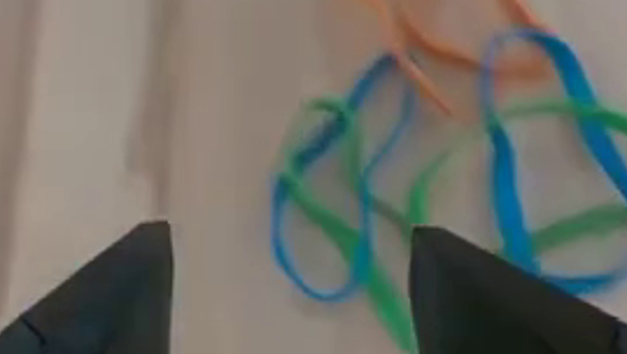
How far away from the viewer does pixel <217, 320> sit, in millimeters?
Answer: 204
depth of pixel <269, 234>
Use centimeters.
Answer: 21.1
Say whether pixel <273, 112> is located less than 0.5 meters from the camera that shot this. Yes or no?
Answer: Yes.
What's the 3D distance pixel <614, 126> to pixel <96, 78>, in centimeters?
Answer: 15.0
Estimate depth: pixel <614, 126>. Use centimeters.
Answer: 20.8
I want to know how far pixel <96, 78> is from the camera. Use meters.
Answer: 0.231
